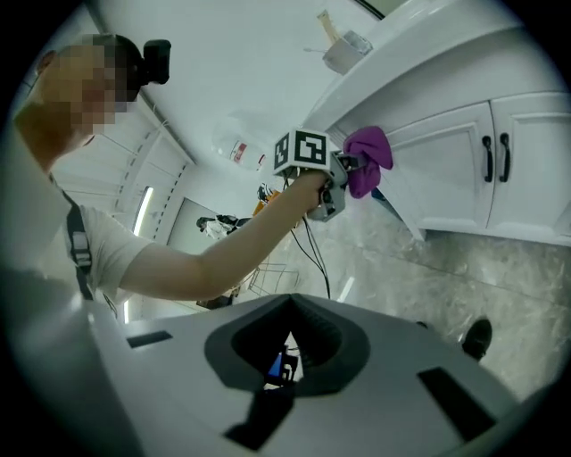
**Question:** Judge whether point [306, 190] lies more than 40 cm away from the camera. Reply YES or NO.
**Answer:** NO

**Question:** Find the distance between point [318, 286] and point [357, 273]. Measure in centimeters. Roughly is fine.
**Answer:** about 40 cm

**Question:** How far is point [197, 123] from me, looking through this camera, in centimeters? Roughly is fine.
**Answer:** about 127 cm

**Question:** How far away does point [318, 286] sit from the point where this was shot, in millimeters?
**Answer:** about 1111 mm

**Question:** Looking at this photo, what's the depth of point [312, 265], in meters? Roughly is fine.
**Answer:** about 1.31 m

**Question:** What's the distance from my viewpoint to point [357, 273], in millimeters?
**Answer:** about 840 mm

